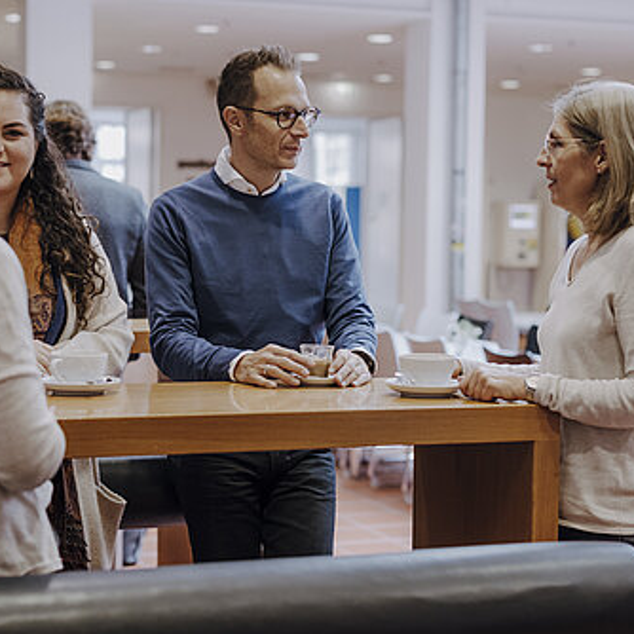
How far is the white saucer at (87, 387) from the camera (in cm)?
210.3
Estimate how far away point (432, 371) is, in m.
2.17
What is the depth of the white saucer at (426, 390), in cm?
213.9
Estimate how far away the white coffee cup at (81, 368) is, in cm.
211.5
